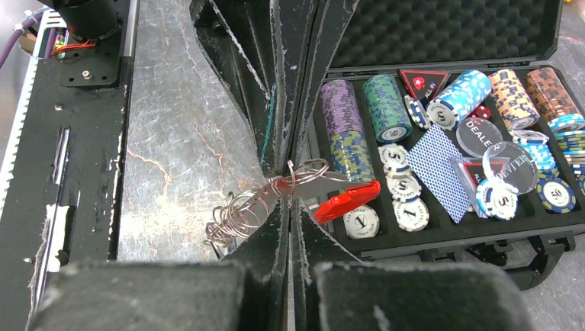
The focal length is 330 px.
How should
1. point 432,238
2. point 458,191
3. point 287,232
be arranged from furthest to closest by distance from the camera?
point 458,191 → point 432,238 → point 287,232

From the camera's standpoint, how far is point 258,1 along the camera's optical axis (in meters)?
0.134

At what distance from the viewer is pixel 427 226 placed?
0.333m

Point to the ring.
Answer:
[302,175]

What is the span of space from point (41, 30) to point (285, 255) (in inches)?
21.72

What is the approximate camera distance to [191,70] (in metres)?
0.444

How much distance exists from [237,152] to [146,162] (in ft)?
0.350

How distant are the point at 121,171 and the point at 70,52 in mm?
188

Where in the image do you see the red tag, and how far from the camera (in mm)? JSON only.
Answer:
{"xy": [346, 199], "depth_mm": 200}

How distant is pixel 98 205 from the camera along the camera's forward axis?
364 mm

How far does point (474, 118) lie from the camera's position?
0.366 m

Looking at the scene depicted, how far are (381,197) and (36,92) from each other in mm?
437

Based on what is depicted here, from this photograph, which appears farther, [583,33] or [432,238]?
[583,33]

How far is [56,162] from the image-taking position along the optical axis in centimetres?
37.5

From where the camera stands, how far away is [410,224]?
32.8cm

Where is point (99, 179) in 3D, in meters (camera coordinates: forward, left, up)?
(0.376, 0.220, -0.016)

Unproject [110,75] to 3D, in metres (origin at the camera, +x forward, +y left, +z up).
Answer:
(0.421, 0.234, 0.115)

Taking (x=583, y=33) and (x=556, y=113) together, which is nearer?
(x=556, y=113)

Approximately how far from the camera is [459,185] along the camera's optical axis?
0.339 metres
